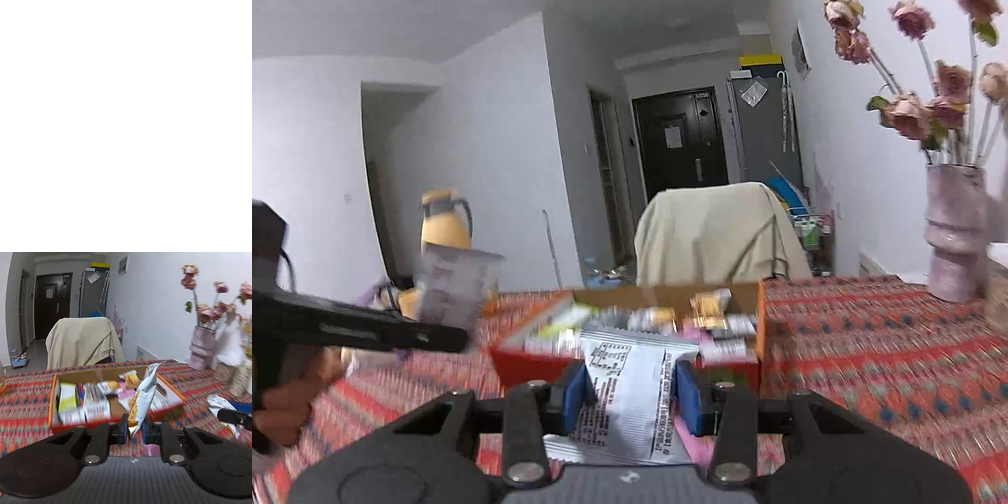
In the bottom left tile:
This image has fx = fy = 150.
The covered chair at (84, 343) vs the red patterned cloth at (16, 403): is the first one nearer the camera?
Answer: No.
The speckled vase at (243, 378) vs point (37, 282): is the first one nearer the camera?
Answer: Yes.
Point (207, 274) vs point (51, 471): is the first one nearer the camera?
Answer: No.
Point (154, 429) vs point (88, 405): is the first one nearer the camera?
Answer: Yes.
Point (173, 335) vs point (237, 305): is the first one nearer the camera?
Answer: No.
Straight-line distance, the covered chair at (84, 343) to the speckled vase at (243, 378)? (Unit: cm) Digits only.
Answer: 105.5
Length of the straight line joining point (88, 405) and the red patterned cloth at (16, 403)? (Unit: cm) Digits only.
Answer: 26.7
